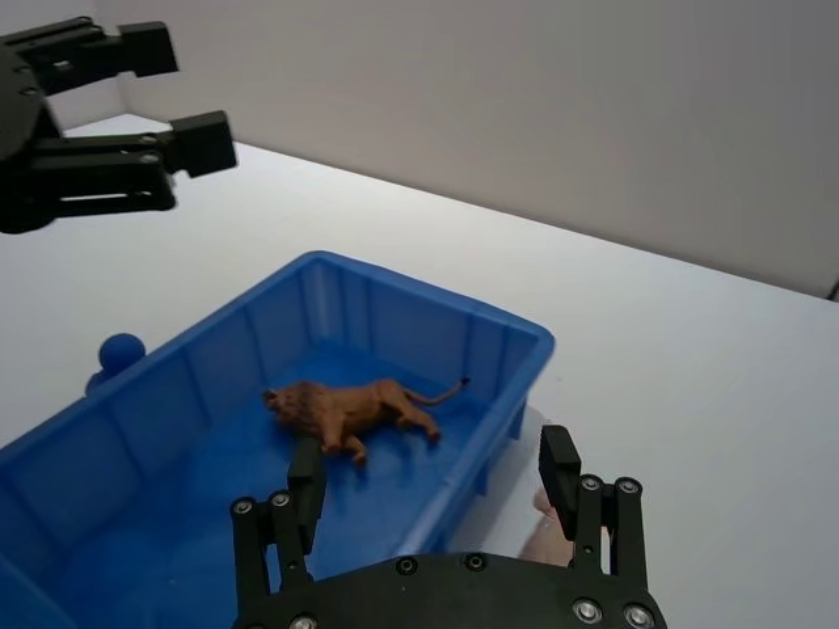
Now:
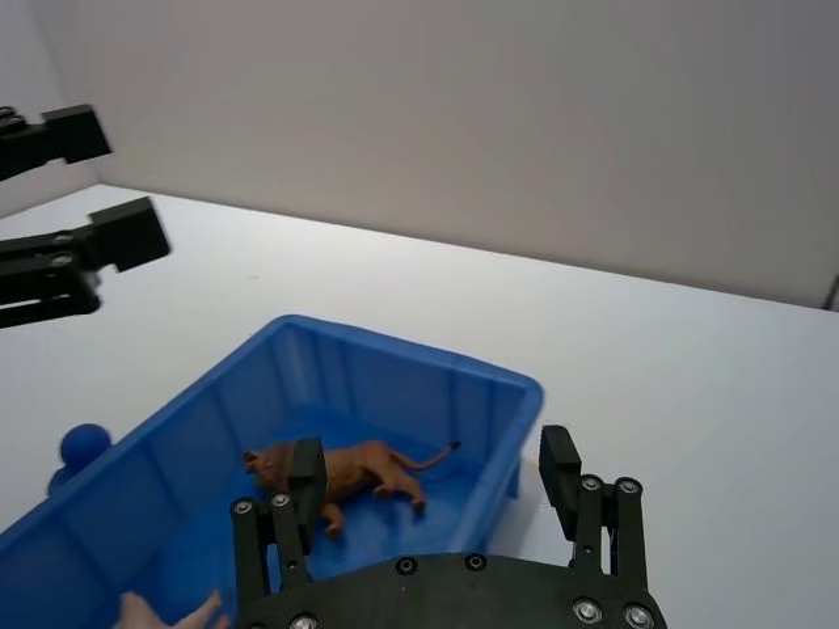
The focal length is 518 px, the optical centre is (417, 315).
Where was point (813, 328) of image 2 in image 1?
[812, 315]
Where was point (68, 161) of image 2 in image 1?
[137, 75]
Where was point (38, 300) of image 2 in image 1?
[124, 194]
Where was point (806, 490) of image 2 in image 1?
[783, 457]
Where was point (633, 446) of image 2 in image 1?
[629, 404]
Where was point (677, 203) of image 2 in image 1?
[697, 183]
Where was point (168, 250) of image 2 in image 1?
[235, 163]
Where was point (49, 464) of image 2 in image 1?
[82, 370]
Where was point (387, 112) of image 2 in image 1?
[423, 66]
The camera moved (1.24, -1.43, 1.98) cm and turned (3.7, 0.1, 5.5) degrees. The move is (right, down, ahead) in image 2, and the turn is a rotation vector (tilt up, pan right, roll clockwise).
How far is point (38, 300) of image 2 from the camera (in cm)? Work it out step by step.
Same point in image 1: (124, 194)
Lens distortion: small
Without the rotation = (124, 194) rotated by (-3.7, -0.1, -5.5) degrees = (118, 257)
Disparity in x = 118 − 38 = 80 px
Pixels from centre = 118 − 417 = -299 px
Depth = (focal length × move right − pixels from centre × move ahead) ÷ disparity = (518 × 1.24 − (-299) × 1.98) ÷ 80 = (642.32 − (-592.02)) ÷ 80 = 1234.34 ÷ 80 = 15.4 cm
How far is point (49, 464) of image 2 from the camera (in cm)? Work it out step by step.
Same point in image 1: (82, 370)
Lens distortion: small
Without the rotation = (82, 370) rotated by (-3.7, -0.1, -5.5) degrees = (86, 437)
Disparity in x = 86 − 49 = 37 px
Pixels from centre = 86 − 417 = -331 px
Depth = (focal length × move right − pixels from centre × move ahead) ÷ disparity = (518 × 1.24 − (-331) × 1.98) ÷ 37 = (642.32 − (-655.38)) ÷ 37 = 1297.7 ÷ 37 = 35.1 cm
